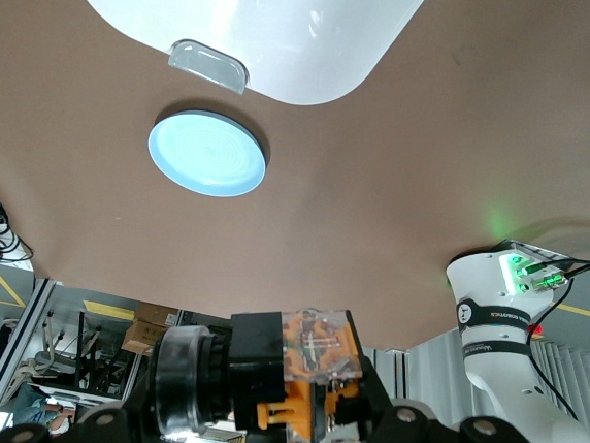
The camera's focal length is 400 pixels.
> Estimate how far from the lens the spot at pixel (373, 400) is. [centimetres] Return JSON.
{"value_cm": 12.0}
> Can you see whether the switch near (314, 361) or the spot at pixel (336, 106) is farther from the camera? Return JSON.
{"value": "spot at pixel (336, 106)"}
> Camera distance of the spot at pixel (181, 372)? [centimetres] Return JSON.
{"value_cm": 12.1}
